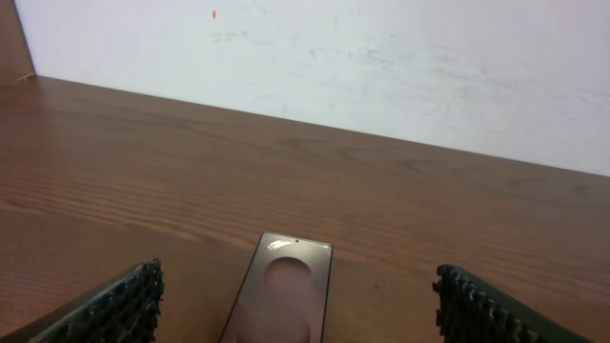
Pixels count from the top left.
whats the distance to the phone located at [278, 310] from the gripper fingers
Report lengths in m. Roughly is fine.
0.19
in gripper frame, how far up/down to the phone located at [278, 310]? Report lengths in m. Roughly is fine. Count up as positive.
-0.15
